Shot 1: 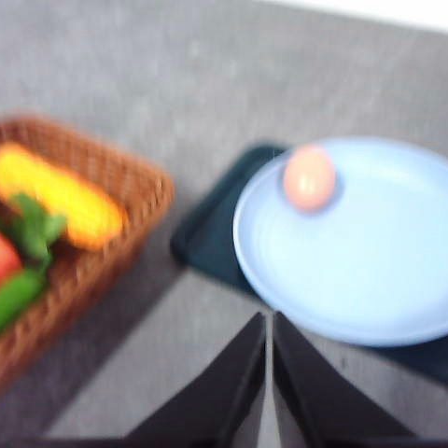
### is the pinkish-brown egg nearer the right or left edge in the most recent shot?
right

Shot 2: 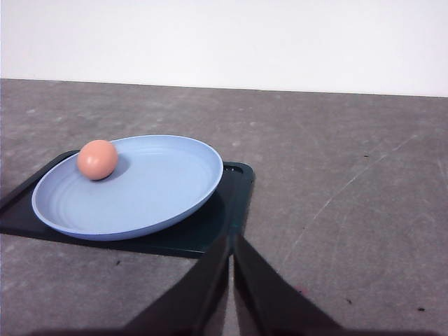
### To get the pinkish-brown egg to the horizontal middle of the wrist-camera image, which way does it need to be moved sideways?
right

